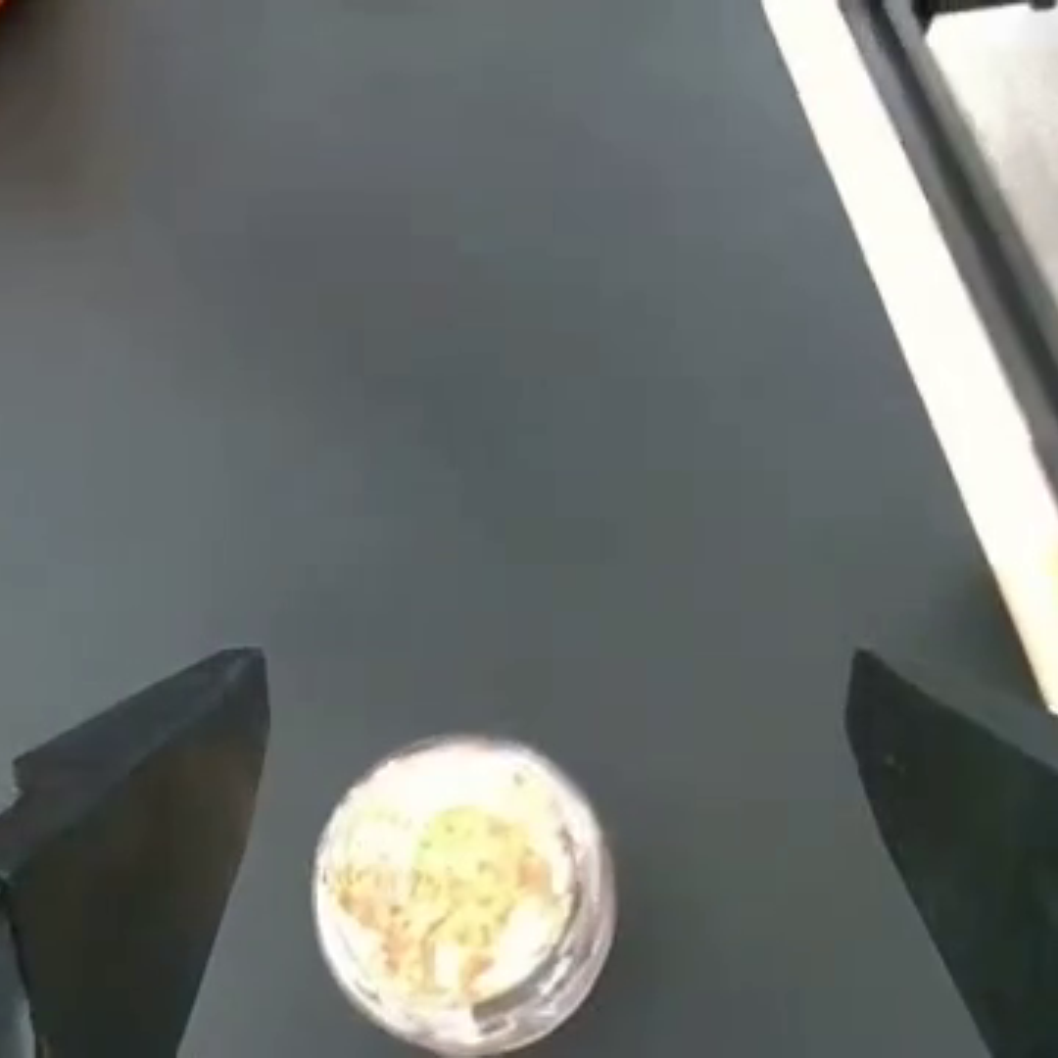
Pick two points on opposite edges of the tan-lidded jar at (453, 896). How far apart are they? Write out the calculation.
Physical size ≈ 3.8 cm
Edges: (315, 896), (612, 896)
Size in the image = 612 − 315 = 297 px
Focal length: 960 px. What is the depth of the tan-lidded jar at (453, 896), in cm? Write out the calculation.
Distance = focal length × physical size / size in the image = 960 × 3.8 / 297 = 12.3 cm
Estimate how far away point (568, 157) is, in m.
0.251
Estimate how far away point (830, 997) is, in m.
0.160
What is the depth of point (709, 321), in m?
0.224
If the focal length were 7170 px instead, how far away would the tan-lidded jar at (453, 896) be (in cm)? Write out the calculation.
Distance = focal length × physical size / size in the image = 7170 × 3.8 / 297 = 91.7 cm
